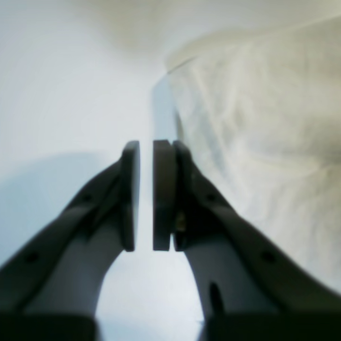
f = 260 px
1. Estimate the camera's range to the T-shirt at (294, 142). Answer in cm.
From the lens, the T-shirt at (294, 142) is about 15.7 cm away.
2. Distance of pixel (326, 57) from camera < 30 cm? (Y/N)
Y.
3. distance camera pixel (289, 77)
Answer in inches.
Along the camera's viewing axis, pixel (289, 77) is 5.8 in out.
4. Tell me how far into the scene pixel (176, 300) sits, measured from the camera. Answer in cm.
Along the camera's viewing axis, pixel (176, 300) is 19.3 cm out.
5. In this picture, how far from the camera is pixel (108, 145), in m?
The z-distance from the camera to pixel (108, 145) is 0.160 m.
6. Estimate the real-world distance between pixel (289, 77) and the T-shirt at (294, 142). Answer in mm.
Taking depth into account, pixel (289, 77) and the T-shirt at (294, 142) are 37 mm apart.
